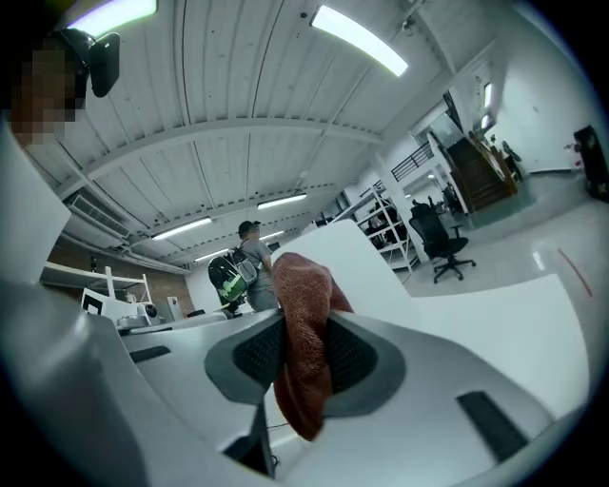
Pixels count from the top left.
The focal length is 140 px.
Does pixel [231, 147] lie beyond 10ft of the camera? (Y/N)
=> N
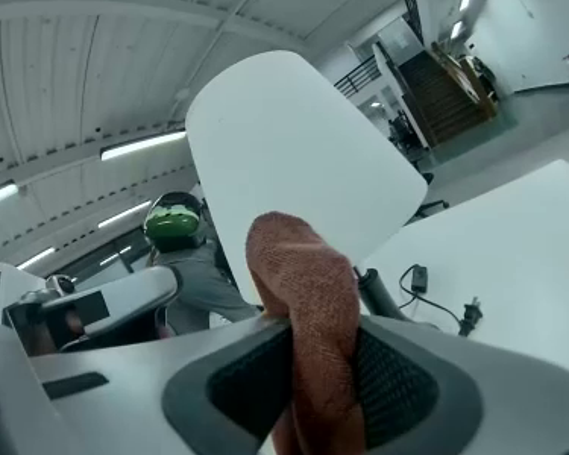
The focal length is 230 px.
Does pixel [399, 244] lie beyond 1ft of the camera? (Y/N)
=> Y
